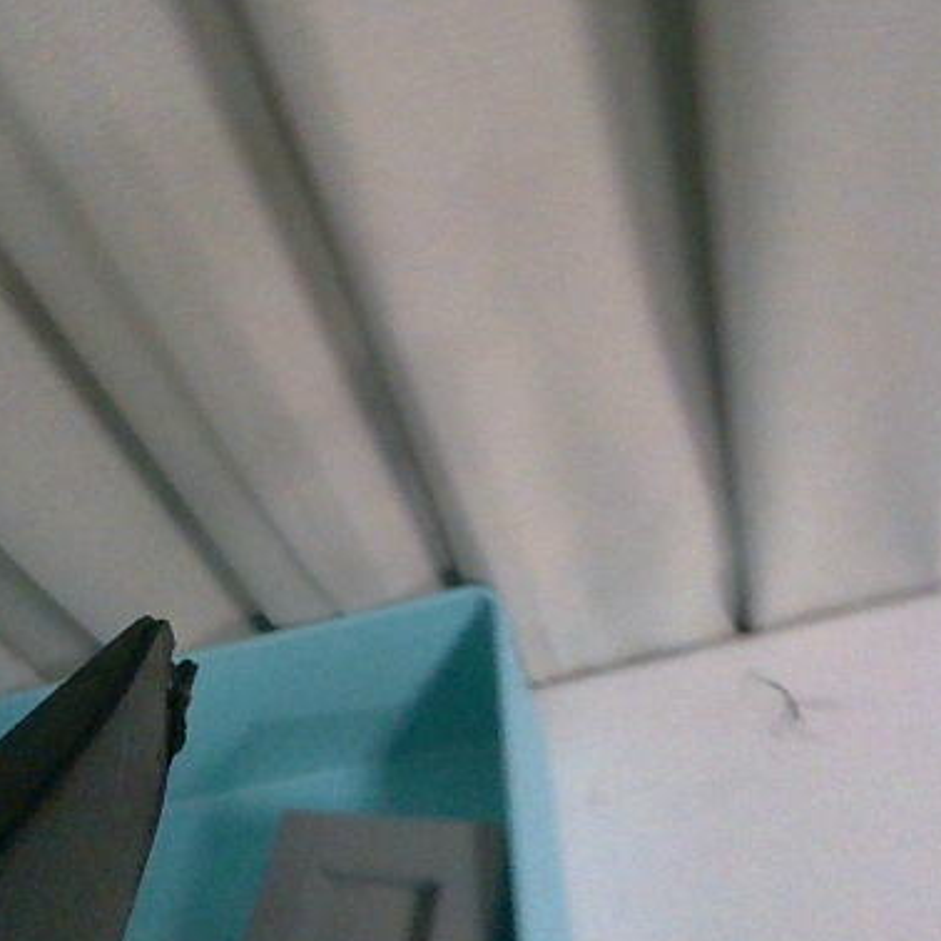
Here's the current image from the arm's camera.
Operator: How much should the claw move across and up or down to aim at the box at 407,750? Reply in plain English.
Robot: 30 mm to the left and 284 mm down to line up with the box at 407,750.
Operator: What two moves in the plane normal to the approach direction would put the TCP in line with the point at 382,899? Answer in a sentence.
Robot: The move is 32 mm to the left and 233 mm down.
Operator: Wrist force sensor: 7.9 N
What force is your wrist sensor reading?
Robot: 7.9 N
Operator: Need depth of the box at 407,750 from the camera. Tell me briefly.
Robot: Looks like 439 mm.
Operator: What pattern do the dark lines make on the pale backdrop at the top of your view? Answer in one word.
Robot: Stripes
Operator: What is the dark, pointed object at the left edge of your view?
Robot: It looks like a finger of your own gripper.
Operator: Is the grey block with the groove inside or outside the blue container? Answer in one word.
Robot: Inside
